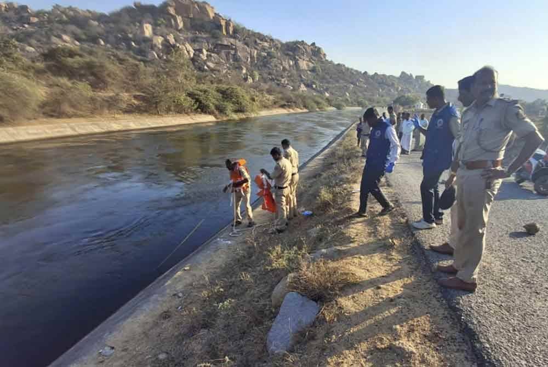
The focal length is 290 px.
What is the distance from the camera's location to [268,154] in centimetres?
1897

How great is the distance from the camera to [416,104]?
6194cm

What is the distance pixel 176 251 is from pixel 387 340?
5.42m

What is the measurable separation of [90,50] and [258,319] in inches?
2177

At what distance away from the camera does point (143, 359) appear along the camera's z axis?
3.38 m

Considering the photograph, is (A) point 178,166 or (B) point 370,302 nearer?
(B) point 370,302

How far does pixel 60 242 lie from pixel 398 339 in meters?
7.51

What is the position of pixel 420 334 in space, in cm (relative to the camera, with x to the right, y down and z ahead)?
(127, 132, 252)

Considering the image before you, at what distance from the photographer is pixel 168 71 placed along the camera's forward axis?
4606cm

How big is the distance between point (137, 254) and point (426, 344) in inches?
235

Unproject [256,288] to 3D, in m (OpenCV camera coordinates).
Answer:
(-0.25, 1.52, 4.20)

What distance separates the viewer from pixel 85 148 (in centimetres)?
1880

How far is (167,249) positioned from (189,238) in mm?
729

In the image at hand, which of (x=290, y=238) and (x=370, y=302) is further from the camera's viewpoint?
(x=290, y=238)

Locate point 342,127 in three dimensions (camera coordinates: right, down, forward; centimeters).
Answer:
(919, -750, 3897)

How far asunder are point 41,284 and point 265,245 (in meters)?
4.23

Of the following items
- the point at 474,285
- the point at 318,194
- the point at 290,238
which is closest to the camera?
the point at 474,285

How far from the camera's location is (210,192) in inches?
433

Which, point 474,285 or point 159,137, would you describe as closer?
point 474,285

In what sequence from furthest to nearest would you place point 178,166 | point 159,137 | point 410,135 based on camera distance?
point 159,137 > point 178,166 > point 410,135

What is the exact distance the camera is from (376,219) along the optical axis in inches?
207

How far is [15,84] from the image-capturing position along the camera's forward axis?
2258cm

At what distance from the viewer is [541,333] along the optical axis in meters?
2.41
